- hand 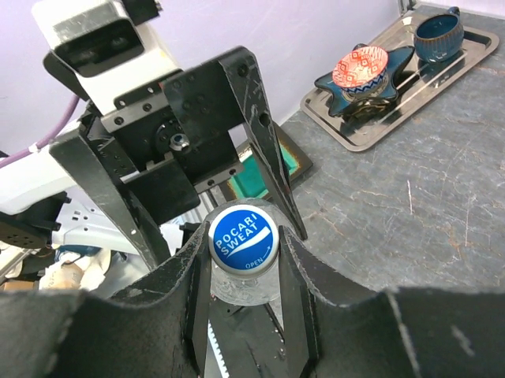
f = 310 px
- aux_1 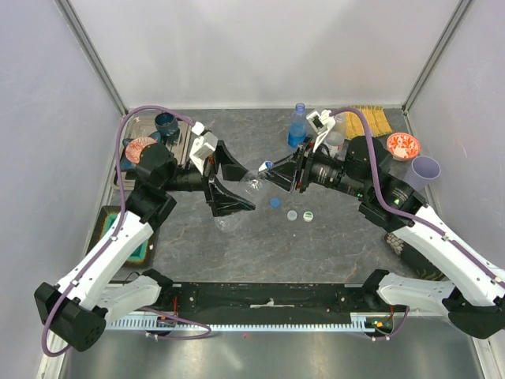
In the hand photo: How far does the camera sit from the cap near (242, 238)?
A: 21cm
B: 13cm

B

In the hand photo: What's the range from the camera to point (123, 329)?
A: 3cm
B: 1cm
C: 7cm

A

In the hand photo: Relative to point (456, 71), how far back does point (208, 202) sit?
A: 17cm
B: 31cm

A

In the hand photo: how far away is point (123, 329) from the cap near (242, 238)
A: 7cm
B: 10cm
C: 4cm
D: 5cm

B

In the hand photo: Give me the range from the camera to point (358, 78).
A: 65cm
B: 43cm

A

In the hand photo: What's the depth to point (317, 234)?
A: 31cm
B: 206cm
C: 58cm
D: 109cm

C

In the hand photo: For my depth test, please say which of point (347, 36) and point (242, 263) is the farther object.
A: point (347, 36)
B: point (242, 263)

A

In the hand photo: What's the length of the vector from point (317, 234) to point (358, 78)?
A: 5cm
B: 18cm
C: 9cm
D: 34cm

D

